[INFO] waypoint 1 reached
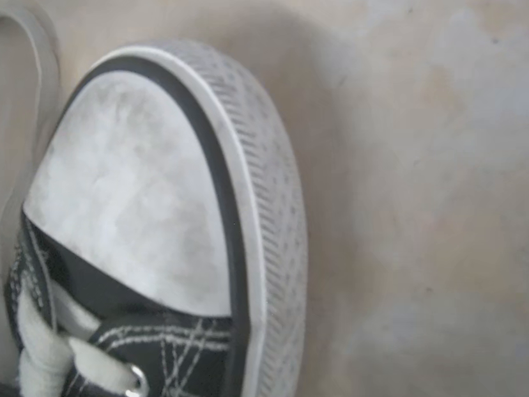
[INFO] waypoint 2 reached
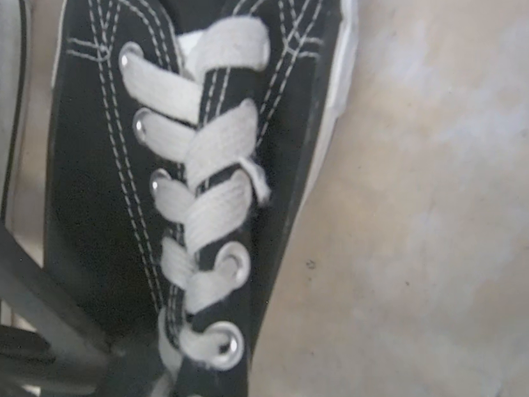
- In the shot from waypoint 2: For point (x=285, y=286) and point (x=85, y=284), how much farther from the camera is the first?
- Roughly 21 millimeters.
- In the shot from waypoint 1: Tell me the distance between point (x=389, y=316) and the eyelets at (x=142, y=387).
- Roughly 63 millimeters.
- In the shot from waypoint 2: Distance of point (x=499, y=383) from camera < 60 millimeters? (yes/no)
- No.
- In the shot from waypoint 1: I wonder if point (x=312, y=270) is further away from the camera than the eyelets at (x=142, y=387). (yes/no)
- Yes.
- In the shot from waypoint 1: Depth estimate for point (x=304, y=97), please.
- Roughly 127 millimeters.
